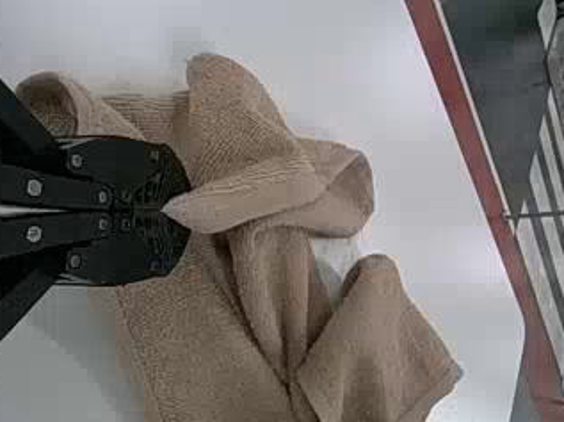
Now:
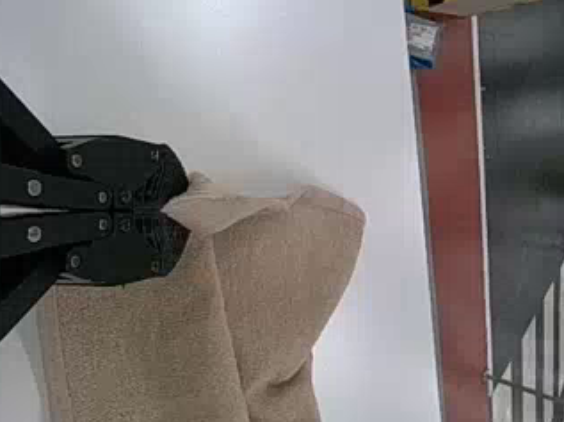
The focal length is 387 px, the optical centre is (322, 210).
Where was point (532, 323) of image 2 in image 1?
[535, 162]
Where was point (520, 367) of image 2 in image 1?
[534, 203]
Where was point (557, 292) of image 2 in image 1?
[551, 127]
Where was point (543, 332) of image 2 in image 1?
[547, 168]
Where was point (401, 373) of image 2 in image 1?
[409, 99]
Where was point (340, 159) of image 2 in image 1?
out of view
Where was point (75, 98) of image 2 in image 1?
out of view
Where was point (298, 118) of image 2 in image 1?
out of view
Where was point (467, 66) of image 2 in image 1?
out of view
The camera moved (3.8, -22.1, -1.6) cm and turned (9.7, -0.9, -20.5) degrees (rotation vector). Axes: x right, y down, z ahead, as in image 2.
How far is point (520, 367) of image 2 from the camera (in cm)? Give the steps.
Same point in image 1: (534, 203)
Lens distortion: small
Without the rotation = (534, 203) rotated by (-9.7, 0.9, 20.5) degrees = (525, 347)
Parallax in y = 347 - 367 = -20 px
Pixels from centre = 347 - 210 = 137 px
Depth = (focal length * move down - pixels from centre * move ahead) / parallax = (387 * (-22.1) - 137 * (-1.6)) / (-20) = (-8552.7 - (-219.2)) / (-20) = -8333.5 / (-20) = 416.7 cm
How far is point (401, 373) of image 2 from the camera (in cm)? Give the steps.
Same point in image 1: (409, 99)
Lens distortion: small
Without the rotation = (409, 99) rotated by (-9.7, 0.9, 20.5) degrees = (434, 203)
Parallax in y = 203 - 373 = -170 px
Pixels from centre = 203 - 210 = -7 px
Depth = (focal length * move down - pixels from centre * move ahead) / parallax = (387 * (-22.1) - (-7) * (-1.6)) / (-170) = (-8552.7 - 11.2) / (-170) = -8563.9 / (-170) = 50.4 cm
